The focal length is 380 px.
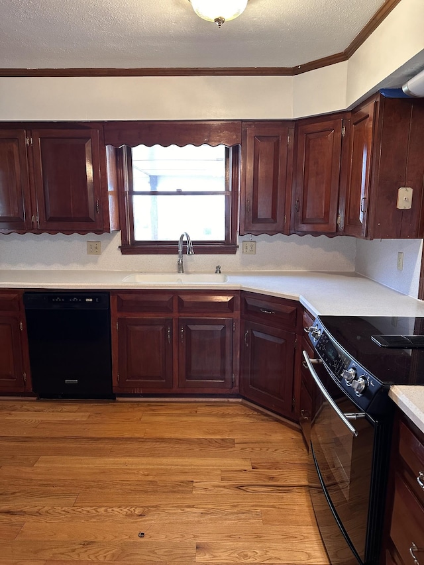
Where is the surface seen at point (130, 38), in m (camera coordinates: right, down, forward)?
(-0.47, -1.40, 2.16)

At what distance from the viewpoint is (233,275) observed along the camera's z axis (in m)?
2.96

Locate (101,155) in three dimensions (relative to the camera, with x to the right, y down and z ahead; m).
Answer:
(-0.82, -0.93, 2.77)

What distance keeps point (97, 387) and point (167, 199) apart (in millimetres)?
1568

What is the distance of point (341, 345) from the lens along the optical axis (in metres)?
1.46

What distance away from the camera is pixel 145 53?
7.81 feet

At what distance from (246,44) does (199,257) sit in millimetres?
1533

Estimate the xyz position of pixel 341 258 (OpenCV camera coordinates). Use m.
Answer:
(1.05, -0.19, 3.07)

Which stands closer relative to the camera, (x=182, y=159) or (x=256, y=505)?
(x=256, y=505)

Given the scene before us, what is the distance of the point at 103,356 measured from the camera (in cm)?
272

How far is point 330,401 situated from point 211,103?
2157 mm

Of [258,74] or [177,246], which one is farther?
[177,246]

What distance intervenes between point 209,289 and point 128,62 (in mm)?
1615

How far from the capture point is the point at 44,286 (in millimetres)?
2625

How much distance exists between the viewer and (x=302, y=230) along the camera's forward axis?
274cm

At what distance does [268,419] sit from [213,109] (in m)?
2.19

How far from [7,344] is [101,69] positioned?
2.07 m

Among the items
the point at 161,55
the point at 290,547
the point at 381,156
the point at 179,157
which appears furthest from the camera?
the point at 179,157

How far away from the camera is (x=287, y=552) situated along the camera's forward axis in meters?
1.58

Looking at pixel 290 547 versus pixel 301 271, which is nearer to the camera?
pixel 290 547

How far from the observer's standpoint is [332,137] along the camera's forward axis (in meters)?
2.49

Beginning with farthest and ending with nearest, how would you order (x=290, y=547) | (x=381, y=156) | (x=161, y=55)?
(x=161, y=55)
(x=381, y=156)
(x=290, y=547)

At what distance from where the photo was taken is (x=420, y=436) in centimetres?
102
